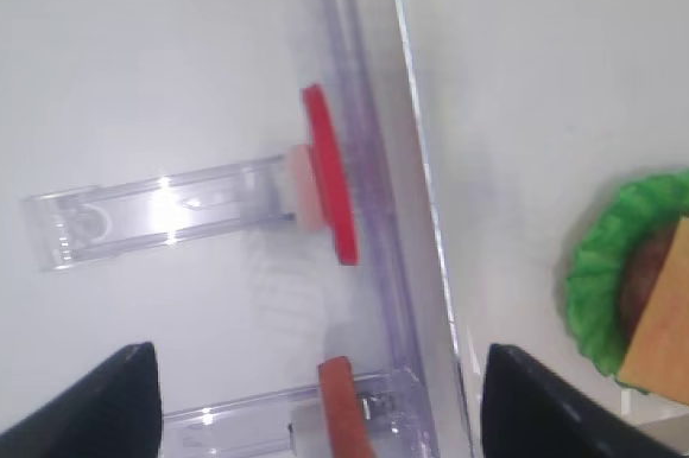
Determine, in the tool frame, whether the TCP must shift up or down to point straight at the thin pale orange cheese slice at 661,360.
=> Shift down.
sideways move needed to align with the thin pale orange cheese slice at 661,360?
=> I'd say 16.4 centimeters right.
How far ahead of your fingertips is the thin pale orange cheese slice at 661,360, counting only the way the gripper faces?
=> It's 13.3 centimeters.
